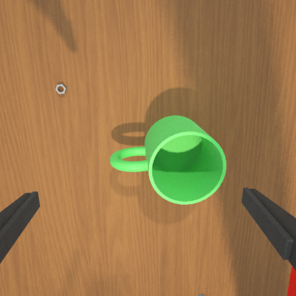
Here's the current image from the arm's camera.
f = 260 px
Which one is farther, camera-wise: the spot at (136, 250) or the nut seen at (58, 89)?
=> The spot at (136, 250)
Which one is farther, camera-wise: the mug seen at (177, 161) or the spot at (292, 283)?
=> The spot at (292, 283)
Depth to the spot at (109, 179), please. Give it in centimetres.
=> 31.0 cm
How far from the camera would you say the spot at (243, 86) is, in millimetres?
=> 286 mm
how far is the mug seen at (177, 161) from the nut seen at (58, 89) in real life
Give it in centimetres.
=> 15.5 cm
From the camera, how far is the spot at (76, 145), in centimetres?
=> 29.4 cm
